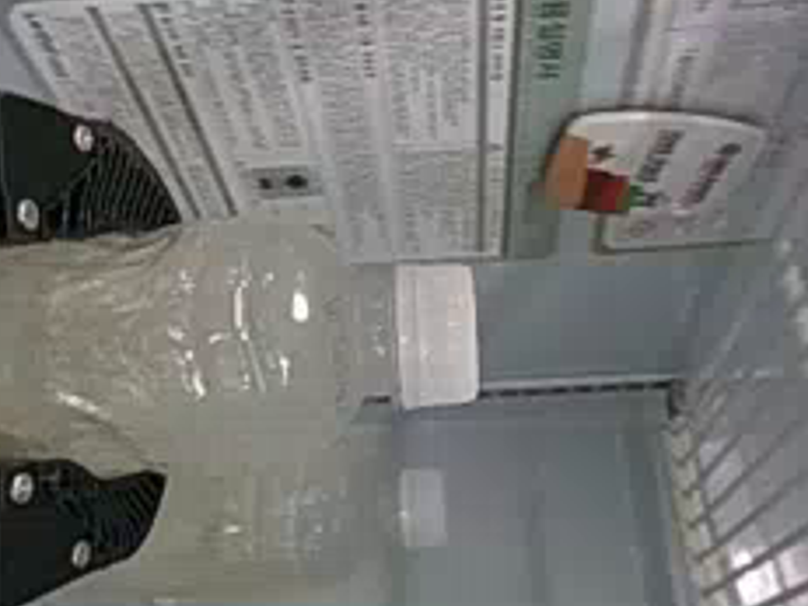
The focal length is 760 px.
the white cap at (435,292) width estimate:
1.6 cm
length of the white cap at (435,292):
2.9 cm
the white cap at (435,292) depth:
16.0 cm
